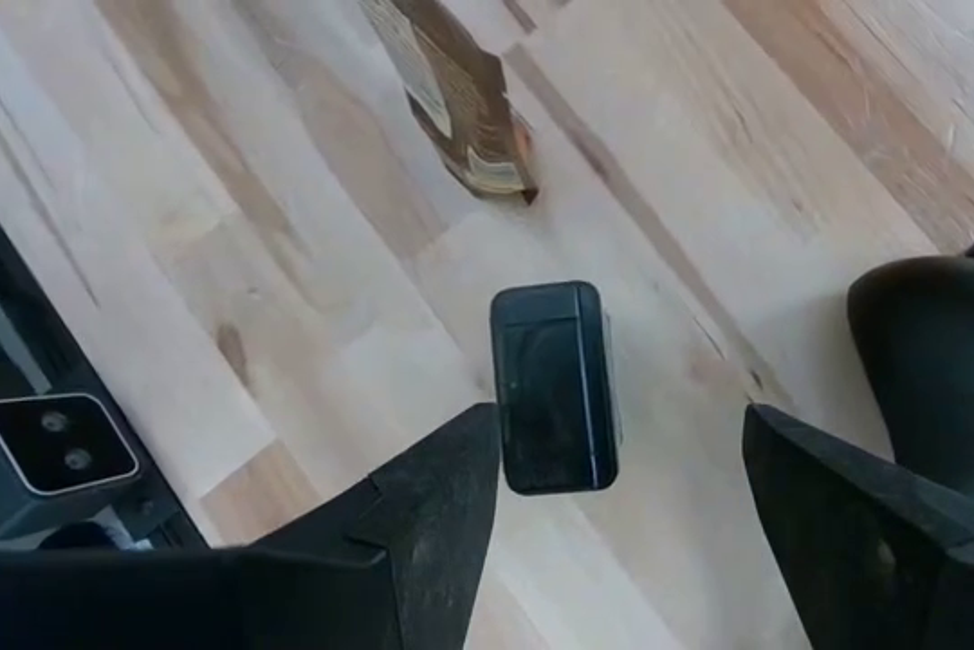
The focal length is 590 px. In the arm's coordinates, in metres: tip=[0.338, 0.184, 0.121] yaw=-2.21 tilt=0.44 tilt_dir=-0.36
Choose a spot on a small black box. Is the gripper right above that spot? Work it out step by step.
Small black box: at (554, 383)
Spot straight below the gripper: (637, 395)
Offset right in the picture ≈ -0.021 m
Offset up in the picture ≈ 0.007 m
Picture right, in the arm's axes = (cos(yaw), sin(yaw)) = (cos(-2.21), sin(-2.21)) = (-0.597, -0.803)
Picture up, in the arm's axes = (-sin(yaw), cos(yaw)) = (0.803, -0.597)
Move = offset right · picture right + offset up · picture up = -0.021 · (-0.597, -0.803) + 0.007 · (0.803, -0.597) = (0.018, 0.013) m
Target = tip + move = (0.338, 0.184) + (0.018, 0.013) = (0.356, 0.197) m
Length of the move = √(0.018² + 0.013²) = 0.022 m
Lined up (within 0.02 m)? 0.022 ≥ 0.02, so no
